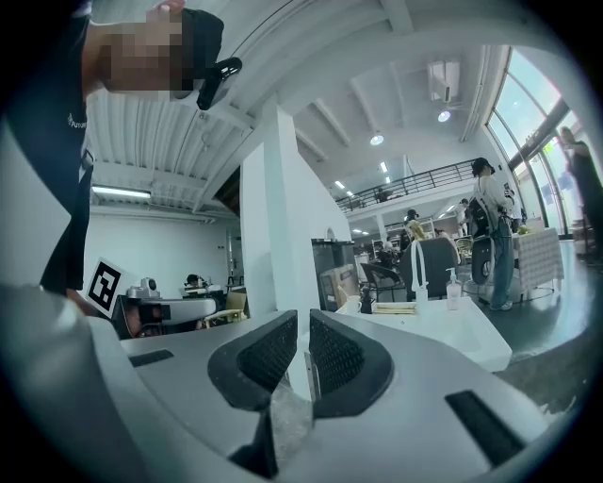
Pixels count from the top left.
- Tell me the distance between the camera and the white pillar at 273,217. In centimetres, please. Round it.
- 101 cm
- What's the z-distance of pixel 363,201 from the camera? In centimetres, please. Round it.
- 585 cm
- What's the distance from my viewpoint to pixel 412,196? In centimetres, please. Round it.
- 447 cm
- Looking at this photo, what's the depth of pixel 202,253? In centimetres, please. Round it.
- 339 cm
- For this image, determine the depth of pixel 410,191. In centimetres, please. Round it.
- 466 cm
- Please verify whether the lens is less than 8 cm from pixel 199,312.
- No
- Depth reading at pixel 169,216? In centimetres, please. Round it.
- 276 cm
